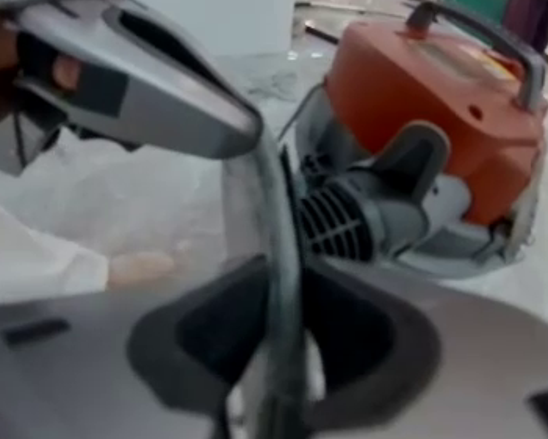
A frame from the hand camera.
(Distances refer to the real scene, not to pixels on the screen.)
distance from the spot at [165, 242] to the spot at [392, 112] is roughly 518 mm
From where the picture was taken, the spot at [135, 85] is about 80 mm away.
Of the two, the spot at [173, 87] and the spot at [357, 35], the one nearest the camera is the spot at [173, 87].
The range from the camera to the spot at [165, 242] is 520 mm.
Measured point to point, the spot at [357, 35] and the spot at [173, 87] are 143 mm apart.
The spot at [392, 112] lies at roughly 128 mm from the camera.
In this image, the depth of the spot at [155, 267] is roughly 460 mm.
